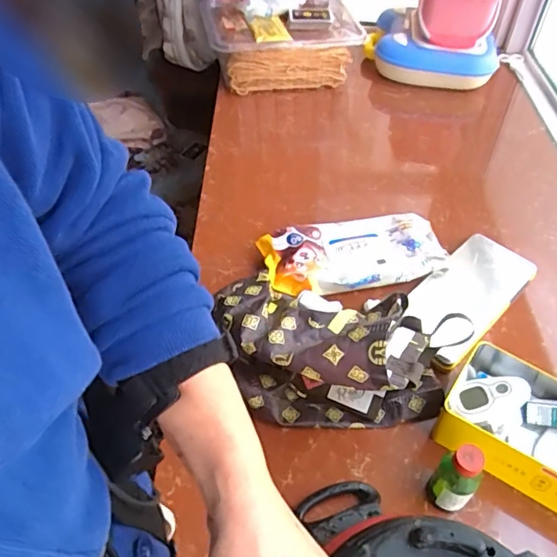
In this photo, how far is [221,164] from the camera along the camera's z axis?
39.87 inches

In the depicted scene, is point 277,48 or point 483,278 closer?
point 483,278

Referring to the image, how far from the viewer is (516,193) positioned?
37.58 inches

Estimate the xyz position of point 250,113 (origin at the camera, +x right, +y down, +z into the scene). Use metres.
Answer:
(-0.056, -0.367, 1.182)

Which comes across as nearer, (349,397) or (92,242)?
(92,242)

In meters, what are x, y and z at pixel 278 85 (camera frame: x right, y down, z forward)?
(0.007, -0.432, 1.183)

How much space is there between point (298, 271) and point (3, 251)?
20.41 inches

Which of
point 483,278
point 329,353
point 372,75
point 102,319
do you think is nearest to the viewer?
point 102,319

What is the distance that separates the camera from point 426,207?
36.63 inches

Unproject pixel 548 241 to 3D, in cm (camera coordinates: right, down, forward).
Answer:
(47.2, -6.5, 85.7)

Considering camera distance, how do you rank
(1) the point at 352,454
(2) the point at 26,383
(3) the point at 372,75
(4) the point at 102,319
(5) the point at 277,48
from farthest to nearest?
(3) the point at 372,75 → (5) the point at 277,48 → (1) the point at 352,454 → (4) the point at 102,319 → (2) the point at 26,383

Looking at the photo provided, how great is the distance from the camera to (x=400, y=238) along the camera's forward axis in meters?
0.79

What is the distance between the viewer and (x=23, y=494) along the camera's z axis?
0.24 metres

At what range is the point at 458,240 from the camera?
85.7cm

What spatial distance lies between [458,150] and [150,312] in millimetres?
985

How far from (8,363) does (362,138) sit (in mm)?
1022

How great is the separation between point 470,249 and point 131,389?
0.64 m

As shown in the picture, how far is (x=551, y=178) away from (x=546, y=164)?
1.95 inches

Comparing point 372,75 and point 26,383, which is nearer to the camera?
point 26,383

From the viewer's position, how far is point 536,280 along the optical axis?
2.562 ft

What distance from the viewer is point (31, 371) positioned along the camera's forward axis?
0.23 metres

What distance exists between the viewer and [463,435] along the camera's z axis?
0.56 meters

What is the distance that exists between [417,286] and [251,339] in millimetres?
319
